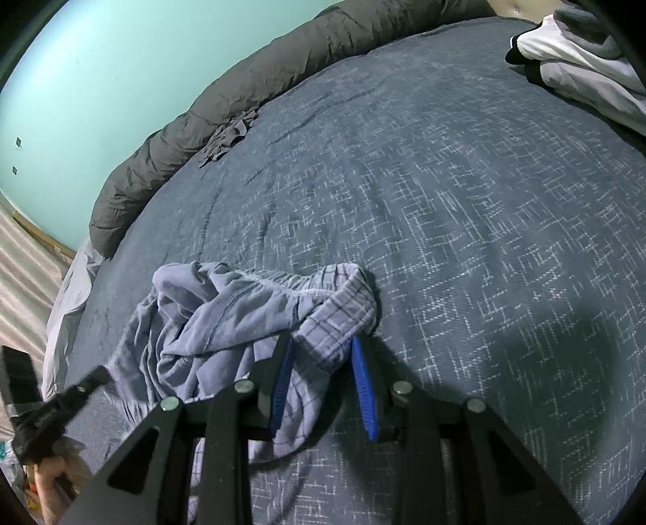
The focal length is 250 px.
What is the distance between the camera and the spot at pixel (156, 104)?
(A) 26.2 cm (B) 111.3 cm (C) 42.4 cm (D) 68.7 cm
D
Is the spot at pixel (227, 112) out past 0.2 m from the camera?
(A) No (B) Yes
B
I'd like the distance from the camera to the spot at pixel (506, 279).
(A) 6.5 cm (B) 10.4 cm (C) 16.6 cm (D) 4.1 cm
B
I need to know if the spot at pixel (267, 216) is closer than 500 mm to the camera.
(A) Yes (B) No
A
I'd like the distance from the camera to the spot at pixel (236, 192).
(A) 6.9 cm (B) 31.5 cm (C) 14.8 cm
B
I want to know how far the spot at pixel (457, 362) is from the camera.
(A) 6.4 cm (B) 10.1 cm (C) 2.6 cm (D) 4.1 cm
B
